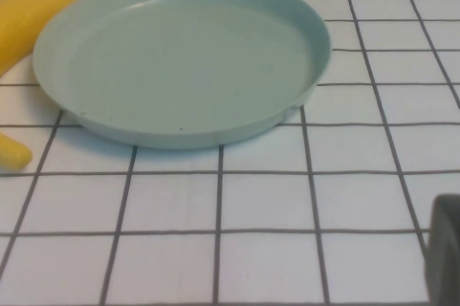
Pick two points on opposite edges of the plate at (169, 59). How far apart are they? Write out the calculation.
Physical size: about 18.5 cm
Edge pixels: (33, 65), (329, 57)
Size in the image = sqrt((329 - 33)^2 + (65 - 57)^2) = 296 px
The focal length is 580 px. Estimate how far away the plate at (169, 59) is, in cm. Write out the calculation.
Distance = focal length * physical size / size in the image = 580 * 18.5 / 296 = 36.2 cm
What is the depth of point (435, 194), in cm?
30.4
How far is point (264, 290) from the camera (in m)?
0.257
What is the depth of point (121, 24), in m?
0.420
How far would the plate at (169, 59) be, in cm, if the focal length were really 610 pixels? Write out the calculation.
Distance = focal length * physical size / size in the image = 610 * 18.5 / 296 = 38.1 cm
